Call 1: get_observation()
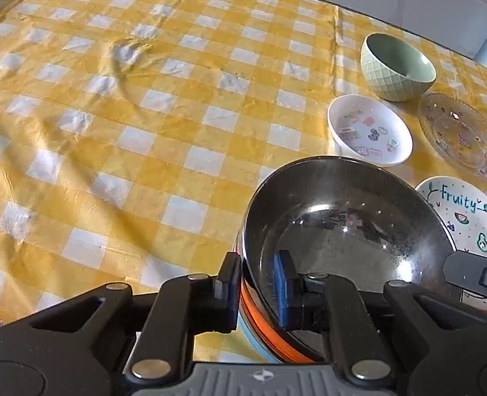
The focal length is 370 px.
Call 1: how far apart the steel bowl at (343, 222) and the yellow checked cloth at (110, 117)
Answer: about 23.2 centimeters
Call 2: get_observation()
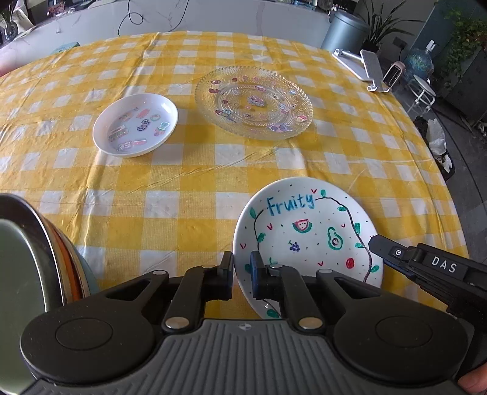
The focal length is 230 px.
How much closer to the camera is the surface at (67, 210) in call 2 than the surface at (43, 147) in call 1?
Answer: 12.0 centimeters
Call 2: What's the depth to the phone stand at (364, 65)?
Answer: about 35.3 centimeters
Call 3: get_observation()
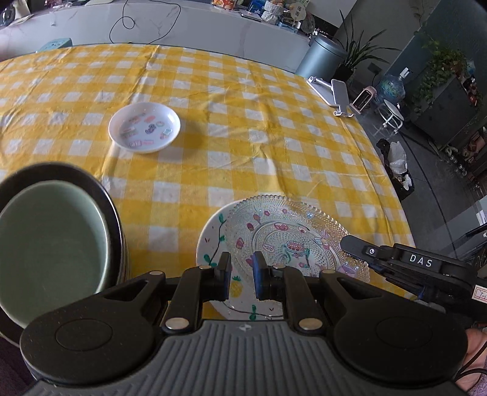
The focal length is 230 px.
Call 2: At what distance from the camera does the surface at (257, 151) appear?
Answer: about 23.9 centimeters
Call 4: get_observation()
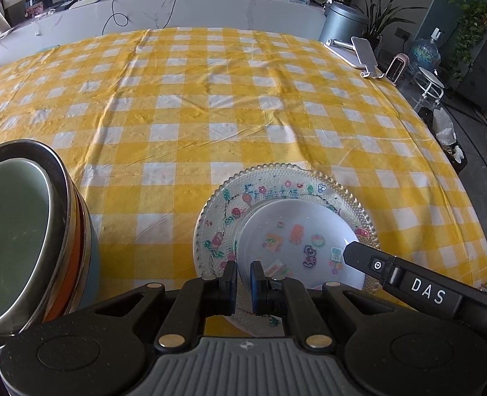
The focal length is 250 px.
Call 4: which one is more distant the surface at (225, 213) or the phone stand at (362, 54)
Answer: the phone stand at (362, 54)
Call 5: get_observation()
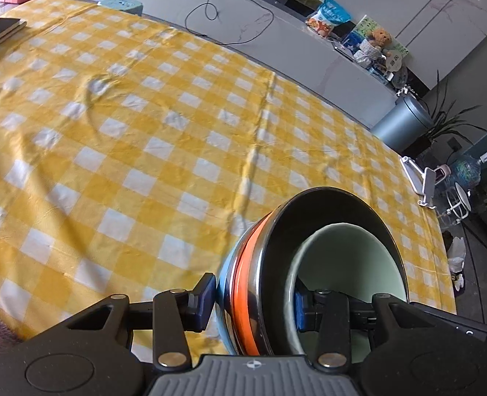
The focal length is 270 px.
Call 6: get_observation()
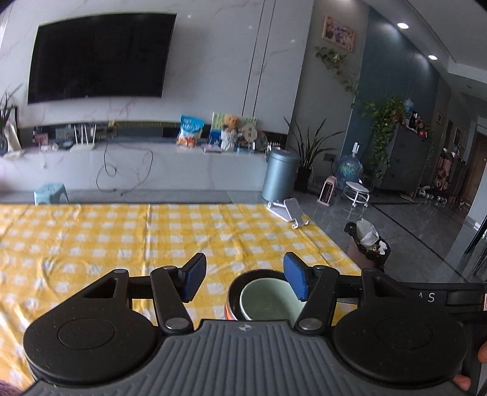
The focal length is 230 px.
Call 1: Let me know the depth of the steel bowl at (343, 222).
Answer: about 20.7 centimeters
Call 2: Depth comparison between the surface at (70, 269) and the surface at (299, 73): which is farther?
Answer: the surface at (299, 73)
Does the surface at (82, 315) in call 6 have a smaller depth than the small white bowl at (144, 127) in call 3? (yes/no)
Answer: yes
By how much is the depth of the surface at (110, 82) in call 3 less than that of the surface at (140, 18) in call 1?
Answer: 12.1 centimeters
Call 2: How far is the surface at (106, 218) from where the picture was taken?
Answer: about 17.7 centimeters
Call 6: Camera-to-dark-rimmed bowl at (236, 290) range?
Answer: about 29.0 centimeters
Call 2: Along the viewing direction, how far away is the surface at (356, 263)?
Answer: about 18.1 centimeters
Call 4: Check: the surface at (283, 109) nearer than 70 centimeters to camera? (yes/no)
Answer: yes
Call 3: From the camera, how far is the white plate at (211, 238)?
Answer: about 22.4 centimeters
